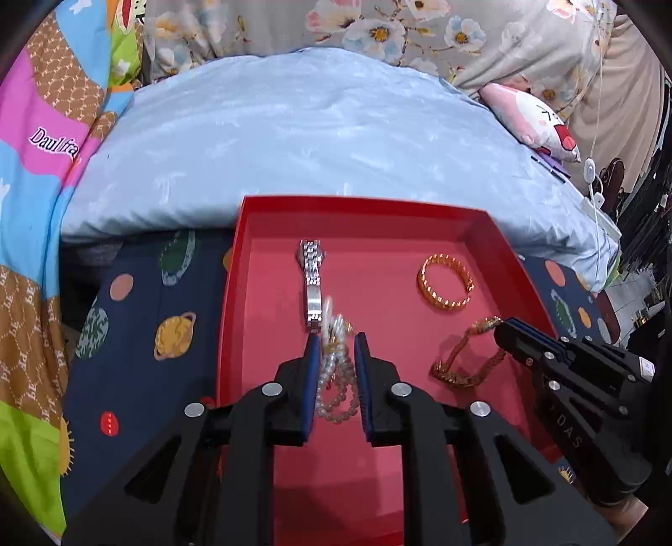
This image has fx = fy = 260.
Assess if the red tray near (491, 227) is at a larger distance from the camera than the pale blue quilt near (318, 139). No.
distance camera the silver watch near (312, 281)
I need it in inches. Approximately 7.9 inches.
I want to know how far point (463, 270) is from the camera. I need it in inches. Approximately 9.2 inches.
